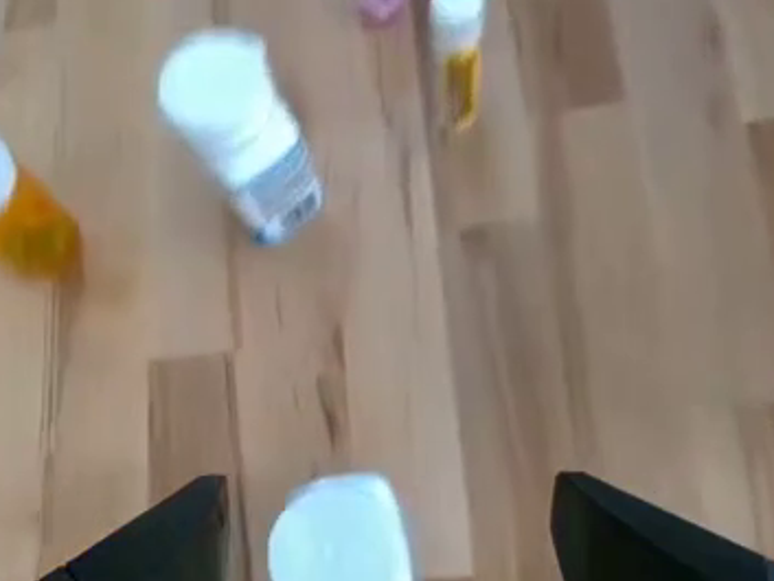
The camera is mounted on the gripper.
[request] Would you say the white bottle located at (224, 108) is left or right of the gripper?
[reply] left
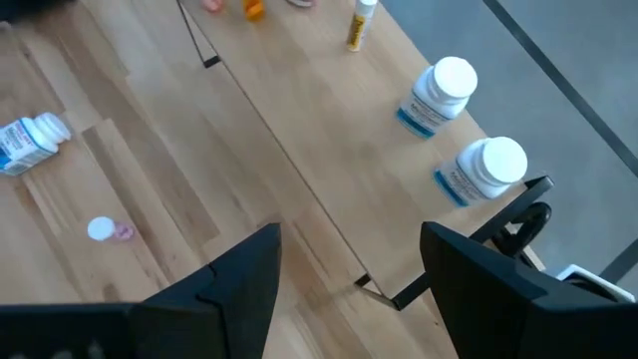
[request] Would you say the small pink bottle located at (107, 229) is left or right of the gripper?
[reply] left
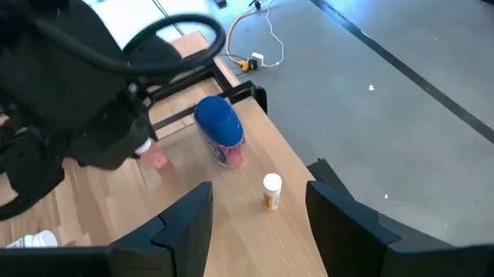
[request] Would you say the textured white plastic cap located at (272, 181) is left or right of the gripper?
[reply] right
